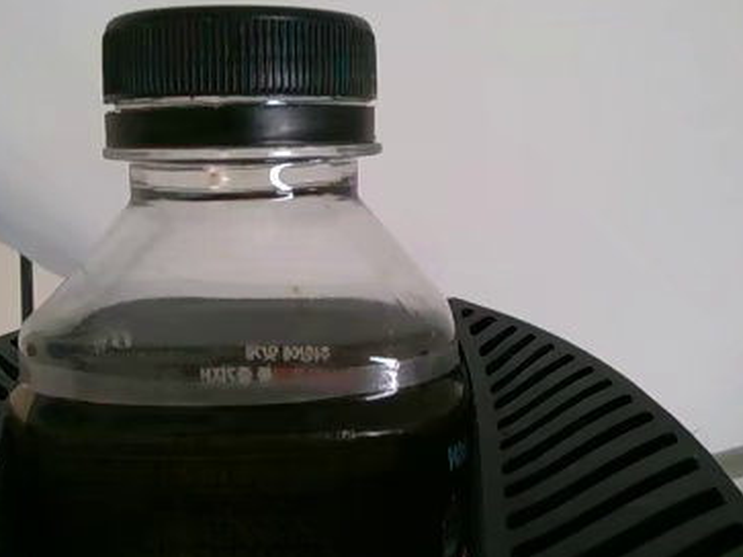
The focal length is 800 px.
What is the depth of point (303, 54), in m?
0.098
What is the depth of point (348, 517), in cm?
8.8
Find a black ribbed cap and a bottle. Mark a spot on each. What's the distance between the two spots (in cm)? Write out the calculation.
Black ribbed cap: pixel (279, 52), depth ≈ 9.7 cm
Bottle: pixel (238, 435), depth ≈ 8.5 cm
Gap across the image ≈ 4.4 cm
Depth gap = 9.7 - 8.5 = 1.2 cm
Distance = √(gap across the image² + depth gap²) = √(4.4² + 1.2²) = 4.6 cm
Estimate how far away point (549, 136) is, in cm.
71.9
